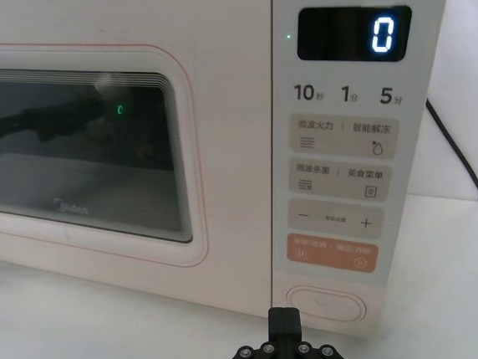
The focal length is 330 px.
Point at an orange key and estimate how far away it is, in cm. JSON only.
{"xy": [332, 252], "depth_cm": 21.4}
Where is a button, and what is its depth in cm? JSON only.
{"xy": [326, 304], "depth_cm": 23.6}
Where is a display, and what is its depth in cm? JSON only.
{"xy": [354, 34], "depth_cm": 15.5}
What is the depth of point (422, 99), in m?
0.16
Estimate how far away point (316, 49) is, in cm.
16.2
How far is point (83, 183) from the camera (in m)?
0.25
